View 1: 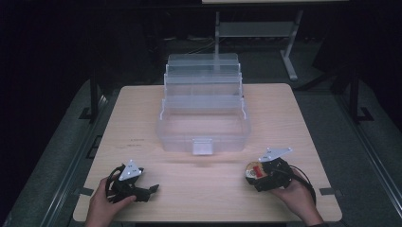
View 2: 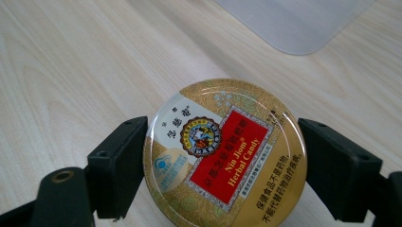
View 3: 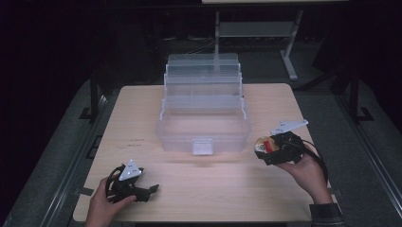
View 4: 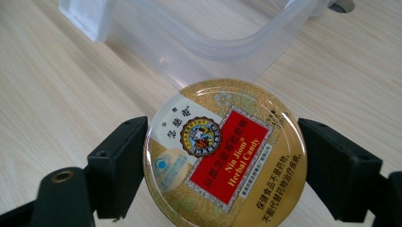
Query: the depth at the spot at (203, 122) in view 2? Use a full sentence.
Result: The camera sees the spot at (203, 122) in view 2 at a depth of 3.3 inches.
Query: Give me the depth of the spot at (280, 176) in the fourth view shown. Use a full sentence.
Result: The picture puts the spot at (280, 176) in the fourth view shown at a depth of 3.1 inches.
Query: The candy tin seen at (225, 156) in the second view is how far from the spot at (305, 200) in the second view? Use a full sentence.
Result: A string stretched from the spot at (305, 200) in the second view to the candy tin seen at (225, 156) in the second view would measure 3.2 inches.
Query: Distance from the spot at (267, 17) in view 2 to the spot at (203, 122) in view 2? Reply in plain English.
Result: Straight-line distance, the spot at (203, 122) in view 2 to the spot at (267, 17) in view 2: 5.8 inches.
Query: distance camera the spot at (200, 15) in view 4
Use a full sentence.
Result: The estimated depth of the spot at (200, 15) in view 4 from the camera is 11.4 inches.
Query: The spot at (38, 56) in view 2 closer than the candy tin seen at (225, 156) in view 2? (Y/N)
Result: N
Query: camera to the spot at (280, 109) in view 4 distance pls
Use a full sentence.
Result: Looking through the camera, the spot at (280, 109) in view 4 is about 3.3 inches away.
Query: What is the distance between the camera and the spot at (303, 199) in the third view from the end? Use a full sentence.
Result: From the lens, the spot at (303, 199) in the third view from the end is about 5.0 inches away.
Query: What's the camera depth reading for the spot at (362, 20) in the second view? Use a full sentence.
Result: The spot at (362, 20) in the second view sits 7.2 inches from the camera.
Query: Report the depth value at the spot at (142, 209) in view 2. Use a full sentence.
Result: The spot at (142, 209) in view 2 is at a depth of 5.0 inches.
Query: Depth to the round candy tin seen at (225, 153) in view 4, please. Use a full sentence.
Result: By my estimate, the round candy tin seen at (225, 153) in view 4 is 3.2 inches from the camera.
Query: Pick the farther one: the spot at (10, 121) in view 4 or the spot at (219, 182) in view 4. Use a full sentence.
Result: From the camera's viewpoint, the farther of the spot at (10, 121) in view 4 and the spot at (219, 182) in view 4 is the spot at (10, 121) in view 4.
